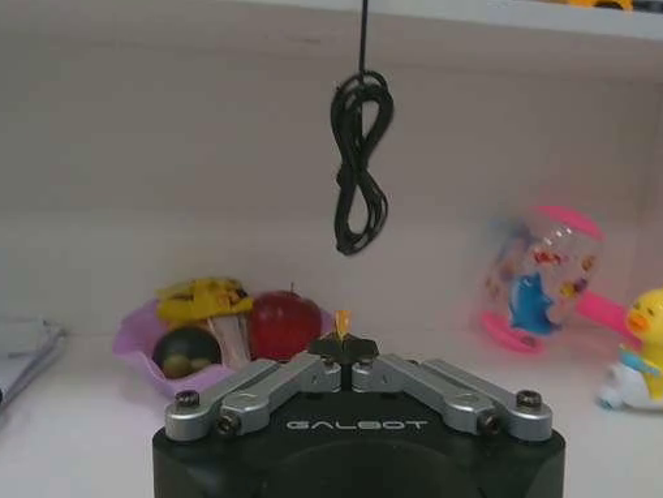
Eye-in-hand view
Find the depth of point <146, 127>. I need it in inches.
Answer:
~21.5 in.
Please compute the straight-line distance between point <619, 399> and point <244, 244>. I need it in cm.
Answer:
~41.4 cm.
